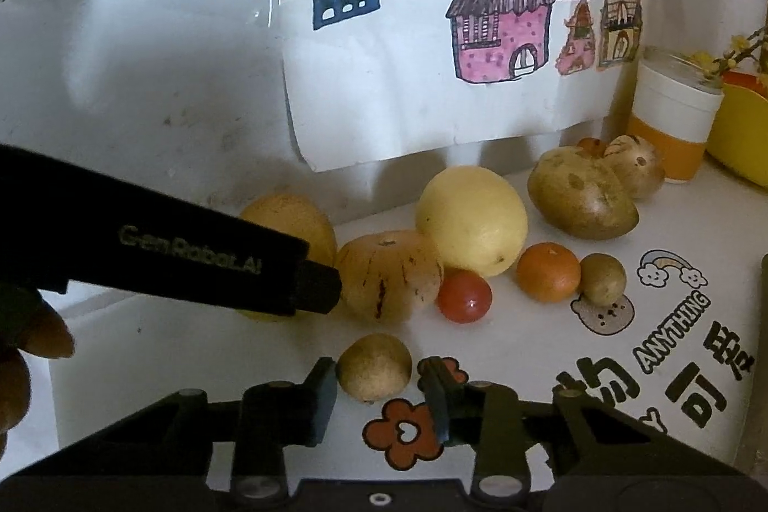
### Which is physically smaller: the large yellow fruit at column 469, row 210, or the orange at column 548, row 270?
the orange

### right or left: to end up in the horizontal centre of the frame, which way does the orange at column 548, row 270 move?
left

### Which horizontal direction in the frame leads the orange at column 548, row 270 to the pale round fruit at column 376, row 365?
left

